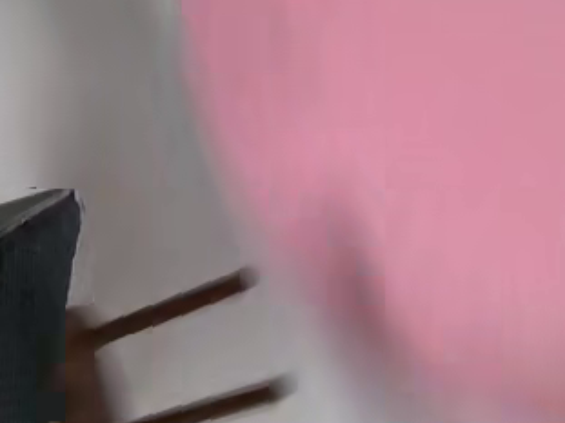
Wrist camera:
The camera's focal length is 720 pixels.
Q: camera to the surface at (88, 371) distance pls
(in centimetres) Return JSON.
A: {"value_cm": 26.3}
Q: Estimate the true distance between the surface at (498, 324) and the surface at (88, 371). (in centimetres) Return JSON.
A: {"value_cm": 15.4}
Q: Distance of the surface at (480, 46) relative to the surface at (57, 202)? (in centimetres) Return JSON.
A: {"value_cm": 14.5}
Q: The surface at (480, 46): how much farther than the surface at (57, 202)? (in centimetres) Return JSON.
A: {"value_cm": 10.8}
